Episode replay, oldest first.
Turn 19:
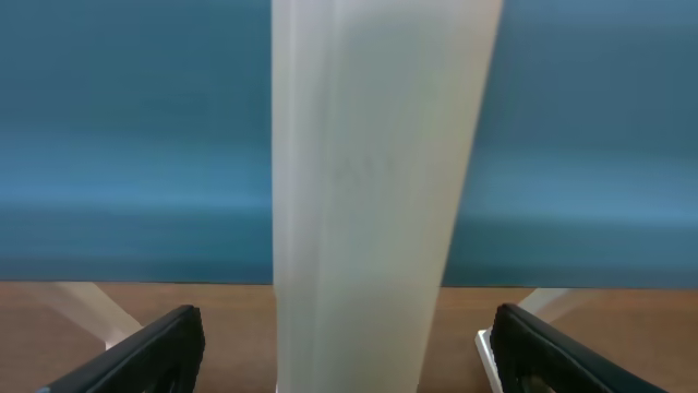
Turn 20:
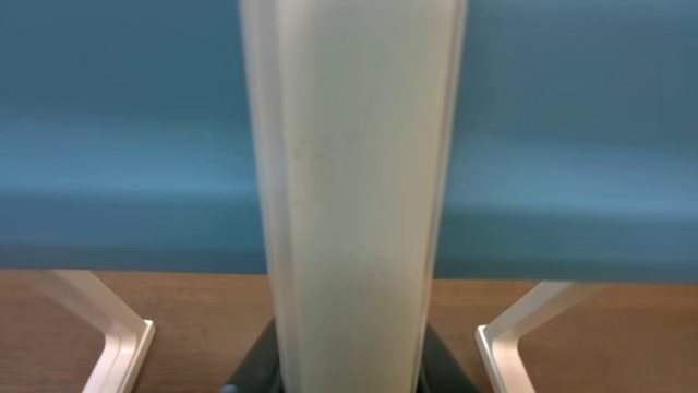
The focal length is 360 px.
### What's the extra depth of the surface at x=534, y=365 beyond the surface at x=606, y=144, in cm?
21.6 cm

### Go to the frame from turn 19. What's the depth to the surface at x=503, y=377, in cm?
9.2 cm

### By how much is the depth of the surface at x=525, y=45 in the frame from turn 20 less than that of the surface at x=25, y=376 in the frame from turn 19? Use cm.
19.5 cm

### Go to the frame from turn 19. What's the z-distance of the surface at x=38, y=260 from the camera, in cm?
8.1 cm

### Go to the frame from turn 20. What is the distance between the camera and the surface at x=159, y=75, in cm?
6.5 cm

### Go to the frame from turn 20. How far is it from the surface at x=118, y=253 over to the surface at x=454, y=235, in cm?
7.3 cm

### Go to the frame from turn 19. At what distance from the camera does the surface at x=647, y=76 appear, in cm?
8.1 cm

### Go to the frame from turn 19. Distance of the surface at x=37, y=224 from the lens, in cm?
7.8 cm

